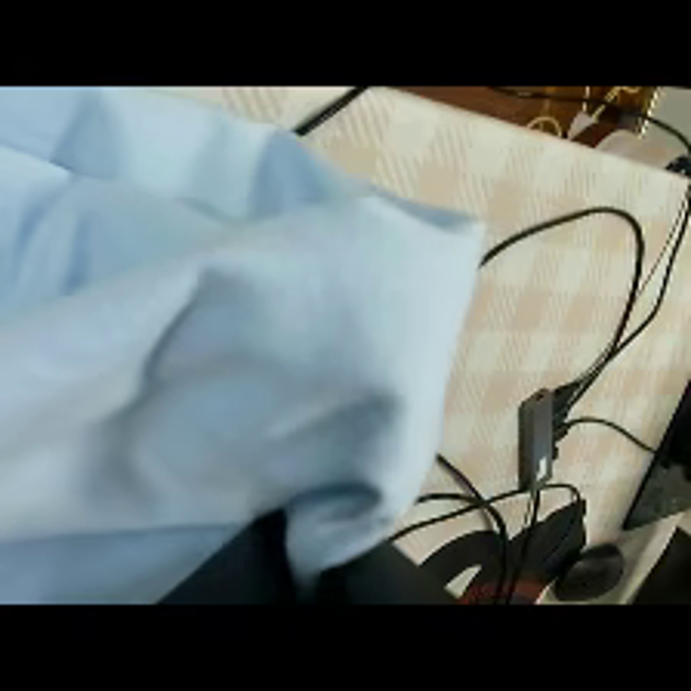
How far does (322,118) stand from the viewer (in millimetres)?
405

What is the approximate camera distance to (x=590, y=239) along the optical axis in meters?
0.645

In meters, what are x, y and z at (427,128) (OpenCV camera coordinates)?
(0.084, -0.169, 0.464)

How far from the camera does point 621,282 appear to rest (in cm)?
71.1

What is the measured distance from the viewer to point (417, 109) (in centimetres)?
45.2

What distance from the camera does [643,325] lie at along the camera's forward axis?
0.777m

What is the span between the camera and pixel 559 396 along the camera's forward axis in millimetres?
708

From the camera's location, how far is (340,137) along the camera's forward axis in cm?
41.9

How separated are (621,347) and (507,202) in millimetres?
302

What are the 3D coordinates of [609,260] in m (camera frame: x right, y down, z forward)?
(0.298, -0.120, 0.682)

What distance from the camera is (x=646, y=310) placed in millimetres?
768

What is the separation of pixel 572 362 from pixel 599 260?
0.102 m

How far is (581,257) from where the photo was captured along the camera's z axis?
25.48 inches

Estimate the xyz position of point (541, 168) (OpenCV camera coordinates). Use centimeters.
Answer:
(19.1, -17.1, 55.9)
